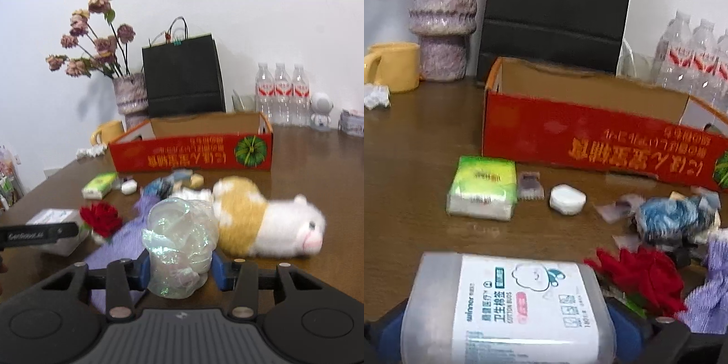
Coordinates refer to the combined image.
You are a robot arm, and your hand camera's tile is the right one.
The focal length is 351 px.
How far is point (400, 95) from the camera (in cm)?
52.2
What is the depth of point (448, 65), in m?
0.612
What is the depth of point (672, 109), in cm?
52.4
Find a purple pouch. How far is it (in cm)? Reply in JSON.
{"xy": [724, 297], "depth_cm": 17.9}
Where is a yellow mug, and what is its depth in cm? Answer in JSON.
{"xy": [389, 66], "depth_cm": 50.9}
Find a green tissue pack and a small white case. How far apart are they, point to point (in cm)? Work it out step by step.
Green tissue pack: at (483, 185), depth ≈ 26.3 cm
Small white case: at (568, 198), depth ≈ 27.8 cm
Difference across the image ≈ 6.7 cm
Depth difference = 27.8 - 26.3 = 1.5 cm
Straight-line distance = sqrt(difference across the image^2 + depth difference^2) = sqrt(6.7^2 + 1.5^2) = 6.9 cm
